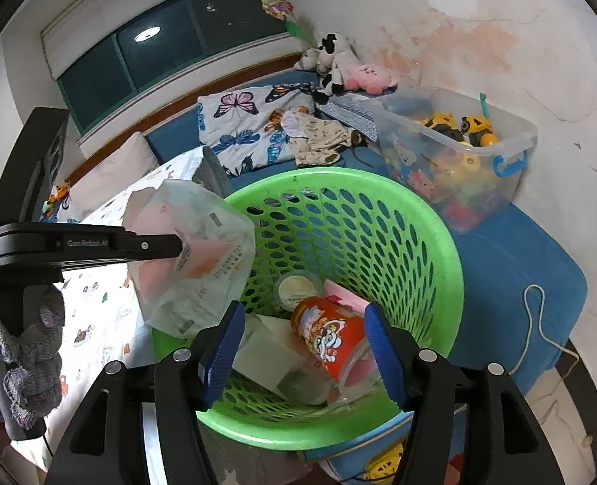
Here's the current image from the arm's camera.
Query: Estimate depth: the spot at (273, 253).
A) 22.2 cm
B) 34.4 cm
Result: B) 34.4 cm
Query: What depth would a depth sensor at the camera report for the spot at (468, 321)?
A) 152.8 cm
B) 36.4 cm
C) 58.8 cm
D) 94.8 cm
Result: B) 36.4 cm
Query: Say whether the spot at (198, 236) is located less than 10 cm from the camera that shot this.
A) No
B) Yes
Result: A) No
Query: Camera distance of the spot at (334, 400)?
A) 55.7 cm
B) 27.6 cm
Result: B) 27.6 cm
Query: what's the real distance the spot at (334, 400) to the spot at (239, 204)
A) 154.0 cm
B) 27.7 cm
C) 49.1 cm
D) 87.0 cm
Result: B) 27.7 cm
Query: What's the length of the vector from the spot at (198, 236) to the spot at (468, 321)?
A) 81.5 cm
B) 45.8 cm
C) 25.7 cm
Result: B) 45.8 cm
